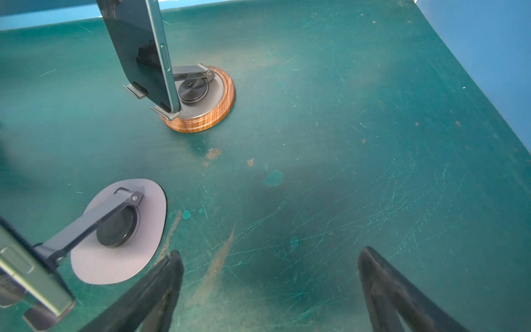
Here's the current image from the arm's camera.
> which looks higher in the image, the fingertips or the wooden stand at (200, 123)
The wooden stand at (200, 123) is higher in the image.
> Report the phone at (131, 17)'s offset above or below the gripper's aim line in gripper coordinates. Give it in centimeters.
Move 10.8 cm up.
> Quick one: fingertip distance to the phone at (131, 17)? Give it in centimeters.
Looks like 17.1 cm.
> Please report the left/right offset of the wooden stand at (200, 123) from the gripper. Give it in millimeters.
Around 70 mm left.
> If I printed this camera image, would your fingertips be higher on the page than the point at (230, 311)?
Yes.
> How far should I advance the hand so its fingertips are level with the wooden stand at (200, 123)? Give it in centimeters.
13.2 cm forward.
